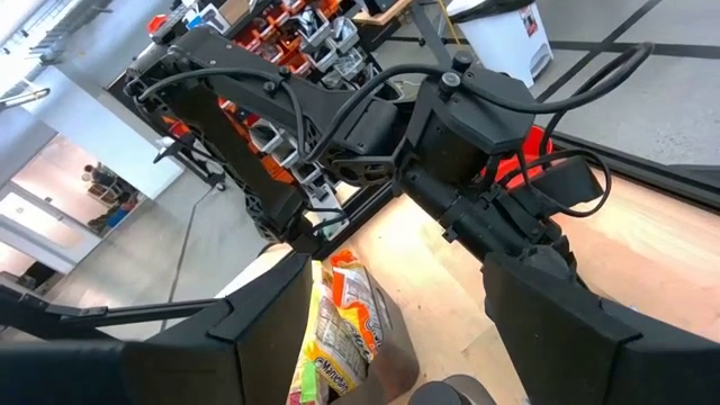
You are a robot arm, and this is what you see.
distance from camera to the spot at pixel <692, 47>: 60.6 inches.
camera range to the spot at pixel <186, 326>: 2.4 inches.
the spot at pixel <285, 196> or the spot at pixel <406, 300> in front: The spot at pixel <406, 300>.
the spot at pixel <687, 299> distance from viewpoint: 11.3 inches.
the spot at pixel <692, 47> ↔ the spot at pixel <186, 326> distance: 85.6 inches.
the spot at pixel <92, 368>/the spot at pixel <26, 270> farther from lens: The spot at pixel <26, 270>.
